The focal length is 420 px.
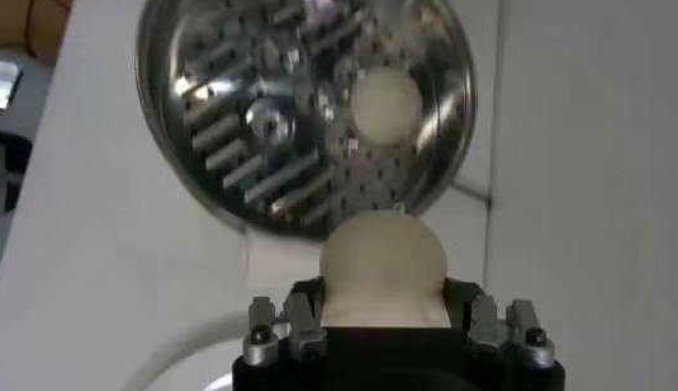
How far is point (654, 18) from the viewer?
0.390 meters

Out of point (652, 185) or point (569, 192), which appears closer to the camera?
point (652, 185)

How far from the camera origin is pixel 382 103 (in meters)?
0.393

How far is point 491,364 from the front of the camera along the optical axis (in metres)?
0.142

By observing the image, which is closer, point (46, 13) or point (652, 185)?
point (652, 185)

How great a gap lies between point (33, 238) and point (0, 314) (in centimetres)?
8.3

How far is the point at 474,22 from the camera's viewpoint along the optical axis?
2.146 feet

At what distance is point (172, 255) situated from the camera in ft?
1.671

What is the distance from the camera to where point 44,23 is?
1.209 m

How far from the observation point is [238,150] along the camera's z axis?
39.8 cm

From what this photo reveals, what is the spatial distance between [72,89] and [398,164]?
40.1 centimetres

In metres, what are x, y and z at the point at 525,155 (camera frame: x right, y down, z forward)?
(0.257, -0.055, 0.556)

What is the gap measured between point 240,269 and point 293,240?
210 mm

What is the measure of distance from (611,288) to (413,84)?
27.9 cm

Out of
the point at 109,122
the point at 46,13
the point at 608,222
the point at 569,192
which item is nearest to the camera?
the point at 608,222

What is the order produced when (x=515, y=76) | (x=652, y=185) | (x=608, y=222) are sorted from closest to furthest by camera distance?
(x=652, y=185) → (x=608, y=222) → (x=515, y=76)

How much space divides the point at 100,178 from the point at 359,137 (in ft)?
1.031

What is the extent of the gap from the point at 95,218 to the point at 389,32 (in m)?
0.398

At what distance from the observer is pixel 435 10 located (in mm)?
390

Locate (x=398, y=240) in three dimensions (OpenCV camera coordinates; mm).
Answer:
(33, 25, 227)

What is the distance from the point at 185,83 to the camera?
395 millimetres

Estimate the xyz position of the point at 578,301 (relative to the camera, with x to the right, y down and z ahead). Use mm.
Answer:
(255, 113, 425)

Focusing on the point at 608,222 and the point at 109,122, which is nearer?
the point at 608,222
